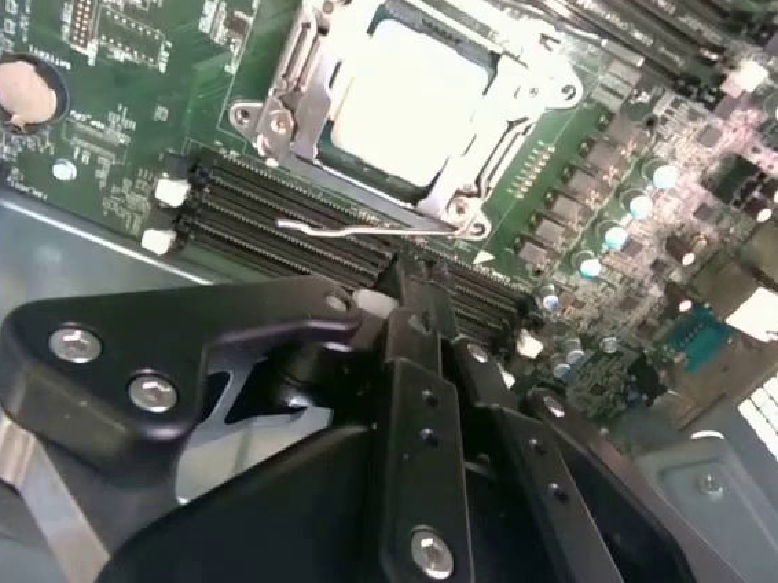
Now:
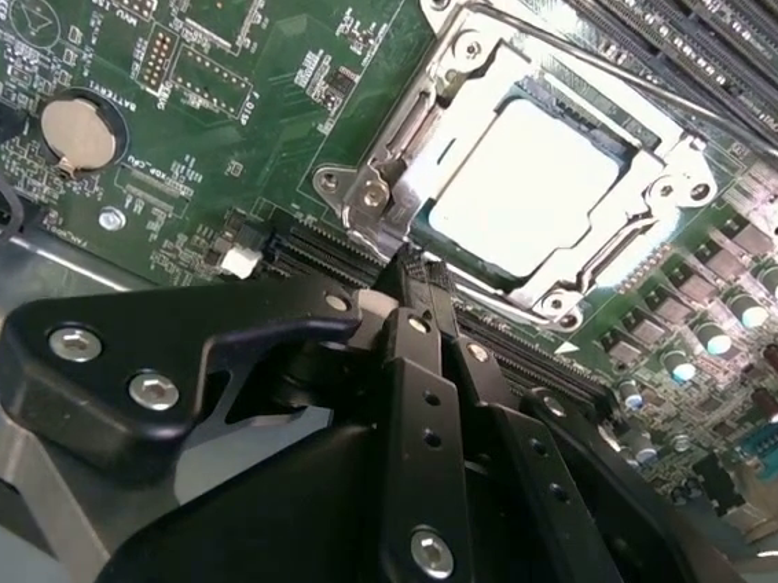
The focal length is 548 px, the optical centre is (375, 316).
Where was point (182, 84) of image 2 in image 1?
[106, 41]
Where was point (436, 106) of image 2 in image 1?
[318, 35]
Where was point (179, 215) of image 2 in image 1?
[121, 161]
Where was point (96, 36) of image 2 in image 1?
[29, 5]
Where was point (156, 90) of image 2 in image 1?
[84, 48]
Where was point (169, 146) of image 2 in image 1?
[103, 98]
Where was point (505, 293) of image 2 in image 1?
[413, 206]
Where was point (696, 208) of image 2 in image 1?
[568, 108]
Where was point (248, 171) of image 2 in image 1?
[173, 114]
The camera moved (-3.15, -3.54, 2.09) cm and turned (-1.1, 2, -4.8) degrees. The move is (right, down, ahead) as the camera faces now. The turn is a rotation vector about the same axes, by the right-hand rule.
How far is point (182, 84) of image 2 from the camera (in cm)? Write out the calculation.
In image 1: (106, 41)
Lens distortion: small
Corrected for the turn = (106, 41) rotated by (1.1, -2, 4.8) degrees = (104, 0)
Shift in y = 0 - 84 = -84 px
Pixels from centre = 0 - 316 = -316 px
Depth = (focal length · move down - pixels from centre · move ahead) / shift = (548 · (-3.54) - (-316) · 2.09) / (-84) = (-1939.92 - (-660.44)) / (-84) = -1279.48 / (-84) = 15.2 cm
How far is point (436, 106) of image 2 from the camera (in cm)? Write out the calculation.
In image 1: (318, 35)
Lens distortion: small
Corrected for the turn = (318, 35) rotated by (1.1, -2, 4.8) degrees = (322, 16)
Shift in x = 322 - 436 = -114 px
Pixels from centre = 322 - 375 = -53 px
Depth = (focal length · move right - pixels from centre · move ahead) / shift = (548 · (-3.15) - (-53) · 2.09) / (-114) = (-1726.2 - (-110.77)) / (-114) = -1615.43 / (-114) = 14.2 cm
